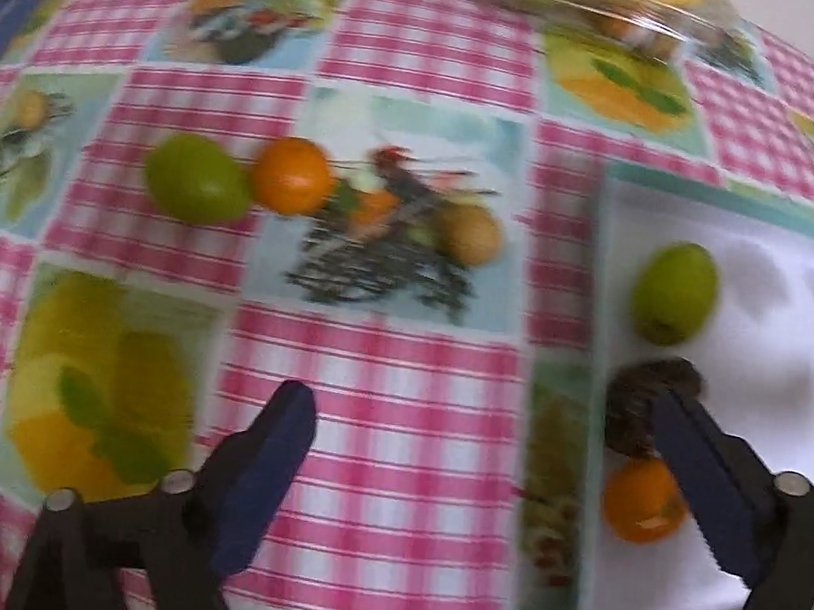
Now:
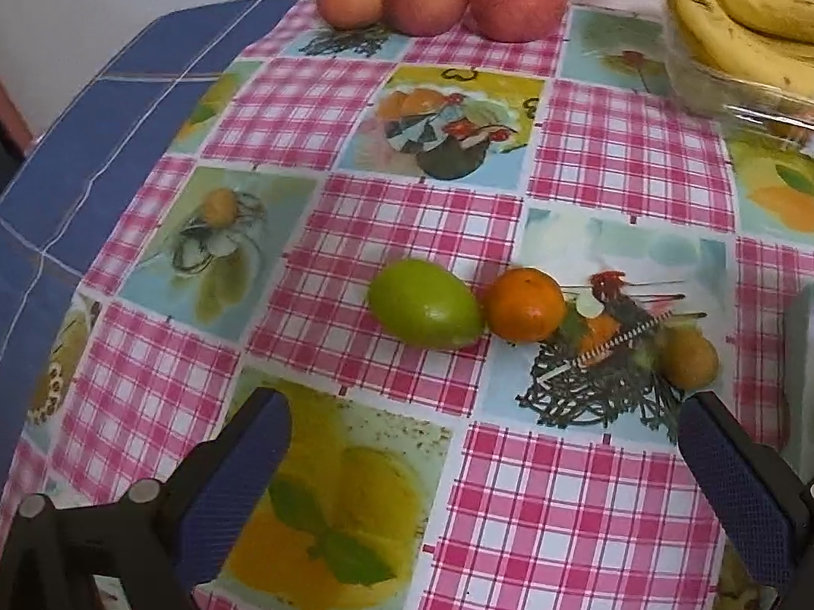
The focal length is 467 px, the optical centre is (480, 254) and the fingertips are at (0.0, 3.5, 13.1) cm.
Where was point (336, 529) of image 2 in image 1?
[116, 422]
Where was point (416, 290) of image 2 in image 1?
[182, 161]
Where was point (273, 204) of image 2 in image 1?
[81, 101]
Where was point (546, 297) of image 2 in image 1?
[311, 167]
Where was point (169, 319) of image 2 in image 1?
out of view
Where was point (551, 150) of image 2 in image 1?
[348, 34]
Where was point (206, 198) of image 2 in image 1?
[21, 102]
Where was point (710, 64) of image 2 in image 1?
out of view
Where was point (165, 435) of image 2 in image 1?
out of view
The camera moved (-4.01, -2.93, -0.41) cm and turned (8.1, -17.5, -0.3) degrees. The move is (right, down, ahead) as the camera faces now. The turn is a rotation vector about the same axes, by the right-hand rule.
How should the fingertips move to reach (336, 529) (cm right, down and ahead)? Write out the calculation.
In image 1: (116, 422)
Lens distortion: too large to triangulate
Estimated depth: about 17.2 cm
Right of the camera: about -6.3 cm
Down from the camera: about 12.0 cm
Offset = (right, down, depth) - fingertips = (-6.3, 12.0, 17.2) - (0.0, 3.5, 13.1) = (-6.3, 8.5, 4.1) cm
Is that point where the fingertips would close? no
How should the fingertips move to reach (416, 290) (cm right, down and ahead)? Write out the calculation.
In image 1: (182, 161)
Lens distortion: too large to triangulate
Estimated depth: about 19.9 cm
Right of the camera = (x - centre x) * depth / focal length = (416 - 480) * 19.9 / 467 = -2.7 cm
Down from the camera = (y - centre y) * depth / focal length = (290 - 254) * 19.9 / 467 = 1.5 cm
Offset = (right, down, depth) - fingertips = (-2.7, 1.5, 19.9) - (0.0, 3.5, 13.1) = (-2.7, -2.0, 6.8) cm
Is that point where the fingertips would close? no
